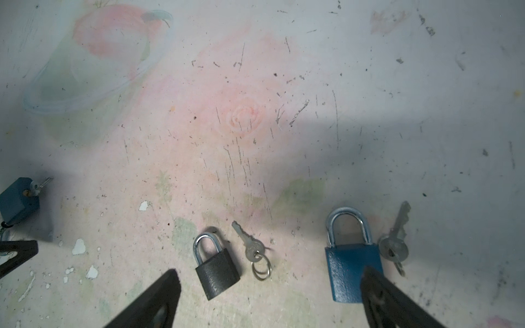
Suppose the small grey padlock seen at <217, 274> gets packed so it sits right over the blue padlock seen at <349, 257>. In the photo, does the small grey padlock seen at <217, 274> move right or left?
Answer:
right
If this shot were printed on clear film and looked at from the back, would the blue padlock seen at <349, 257> appear on the left or right of the small grey padlock seen at <217, 274>?
Answer:
left
